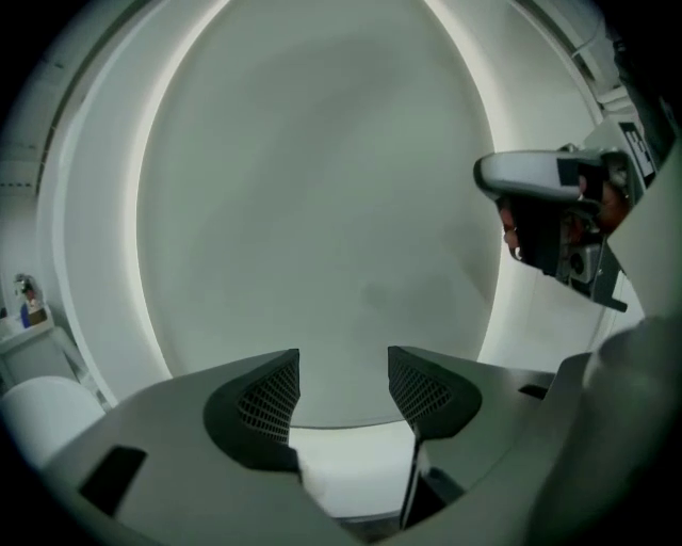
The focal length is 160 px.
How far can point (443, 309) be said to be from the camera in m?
0.23

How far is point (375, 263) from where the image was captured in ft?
0.76

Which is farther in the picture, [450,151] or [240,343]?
[240,343]

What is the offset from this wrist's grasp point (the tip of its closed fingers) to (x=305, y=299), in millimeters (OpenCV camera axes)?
(-66, -12, 134)

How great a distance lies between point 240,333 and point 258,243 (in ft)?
0.55

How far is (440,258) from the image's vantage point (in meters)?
0.22

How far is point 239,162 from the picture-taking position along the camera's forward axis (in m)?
0.20

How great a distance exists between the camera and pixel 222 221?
8.58 inches

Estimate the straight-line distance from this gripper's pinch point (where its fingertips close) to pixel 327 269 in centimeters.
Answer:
14.2

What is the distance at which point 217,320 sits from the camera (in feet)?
0.83

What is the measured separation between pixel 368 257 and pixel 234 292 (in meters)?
0.23

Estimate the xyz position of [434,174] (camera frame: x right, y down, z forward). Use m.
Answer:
(0.142, -0.152, 0.207)

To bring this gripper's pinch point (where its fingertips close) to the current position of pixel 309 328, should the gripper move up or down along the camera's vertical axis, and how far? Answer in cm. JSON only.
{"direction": "down", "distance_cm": 3.9}

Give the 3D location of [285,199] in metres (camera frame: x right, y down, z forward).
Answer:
(-0.085, -0.107, 0.219)

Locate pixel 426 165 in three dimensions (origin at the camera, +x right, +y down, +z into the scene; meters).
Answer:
(0.130, -0.165, 0.205)

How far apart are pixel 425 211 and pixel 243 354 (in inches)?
15.99

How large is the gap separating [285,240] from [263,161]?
13.0cm

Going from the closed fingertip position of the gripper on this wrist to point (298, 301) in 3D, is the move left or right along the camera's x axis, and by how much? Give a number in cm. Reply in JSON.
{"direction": "left", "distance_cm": 7.6}

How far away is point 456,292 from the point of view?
0.23 m

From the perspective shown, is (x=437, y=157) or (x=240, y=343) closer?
(x=437, y=157)

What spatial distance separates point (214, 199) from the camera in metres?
0.21

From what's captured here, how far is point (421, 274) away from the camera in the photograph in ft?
0.75

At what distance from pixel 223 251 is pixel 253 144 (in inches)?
7.09

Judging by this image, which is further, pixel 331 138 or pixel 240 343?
pixel 240 343

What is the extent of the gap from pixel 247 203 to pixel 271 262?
0.331 ft
